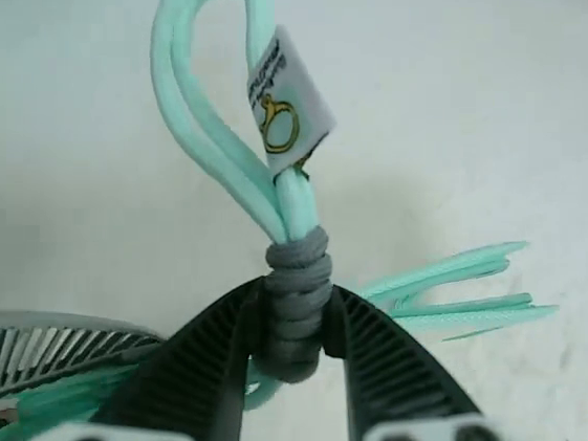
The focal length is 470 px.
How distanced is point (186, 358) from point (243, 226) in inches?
8.69

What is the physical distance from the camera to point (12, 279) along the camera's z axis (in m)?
0.316

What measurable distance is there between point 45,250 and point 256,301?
24.9 centimetres

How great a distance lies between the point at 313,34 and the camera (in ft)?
1.198

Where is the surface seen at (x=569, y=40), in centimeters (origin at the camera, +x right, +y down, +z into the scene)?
(21.0, -13.7, 35.2)

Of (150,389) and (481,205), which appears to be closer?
(150,389)

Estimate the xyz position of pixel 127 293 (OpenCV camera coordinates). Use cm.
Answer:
(-10.6, 4.7, 30.8)

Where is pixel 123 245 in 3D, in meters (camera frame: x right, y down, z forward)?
(-0.113, 0.017, 0.319)

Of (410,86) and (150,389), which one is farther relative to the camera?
(410,86)

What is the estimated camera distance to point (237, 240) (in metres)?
0.316

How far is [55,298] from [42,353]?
7.44 inches

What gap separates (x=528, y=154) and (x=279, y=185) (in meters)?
0.271

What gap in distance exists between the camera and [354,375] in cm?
9.6

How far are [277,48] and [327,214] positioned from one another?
21.1 centimetres

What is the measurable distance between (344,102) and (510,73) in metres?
0.126

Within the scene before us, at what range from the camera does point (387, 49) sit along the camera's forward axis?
0.357m

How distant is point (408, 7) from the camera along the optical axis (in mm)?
369

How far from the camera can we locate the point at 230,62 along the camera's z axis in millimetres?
360

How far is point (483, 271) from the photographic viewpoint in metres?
0.294

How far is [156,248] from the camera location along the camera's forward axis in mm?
317
